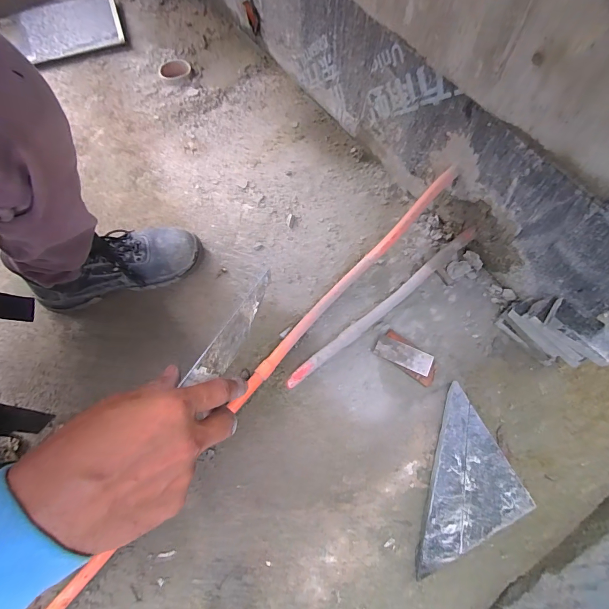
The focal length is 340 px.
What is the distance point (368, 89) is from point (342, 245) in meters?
0.308

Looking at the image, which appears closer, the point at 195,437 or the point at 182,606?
the point at 195,437

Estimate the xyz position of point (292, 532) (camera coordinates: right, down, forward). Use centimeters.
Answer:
(-1.8, 35.4, 52.0)

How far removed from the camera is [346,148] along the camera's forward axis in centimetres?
79.1

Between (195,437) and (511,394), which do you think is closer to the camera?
(195,437)

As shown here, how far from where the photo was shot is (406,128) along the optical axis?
63.8 centimetres

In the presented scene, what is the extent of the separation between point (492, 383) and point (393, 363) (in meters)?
0.179

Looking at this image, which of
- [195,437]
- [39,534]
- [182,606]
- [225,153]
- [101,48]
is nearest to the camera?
[39,534]

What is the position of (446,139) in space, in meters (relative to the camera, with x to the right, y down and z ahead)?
(0.246, -0.286, 0.582)

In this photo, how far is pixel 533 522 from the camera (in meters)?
0.517

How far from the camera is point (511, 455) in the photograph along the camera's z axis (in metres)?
0.557

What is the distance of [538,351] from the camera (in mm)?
591

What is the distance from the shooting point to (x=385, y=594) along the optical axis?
49.3 cm

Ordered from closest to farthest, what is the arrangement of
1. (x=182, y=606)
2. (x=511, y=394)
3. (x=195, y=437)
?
(x=195, y=437) → (x=182, y=606) → (x=511, y=394)

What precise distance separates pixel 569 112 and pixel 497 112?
0.092m

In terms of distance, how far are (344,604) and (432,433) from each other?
0.282 m

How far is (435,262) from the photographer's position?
2.067 ft

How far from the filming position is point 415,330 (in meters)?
0.628

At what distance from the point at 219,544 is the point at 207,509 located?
5.3 cm

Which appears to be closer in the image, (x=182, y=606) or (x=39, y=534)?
(x=39, y=534)

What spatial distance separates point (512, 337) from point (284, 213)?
509 millimetres

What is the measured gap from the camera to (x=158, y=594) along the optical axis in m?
0.498

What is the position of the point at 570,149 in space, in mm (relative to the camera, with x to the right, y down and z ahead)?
(344, -201, 434)
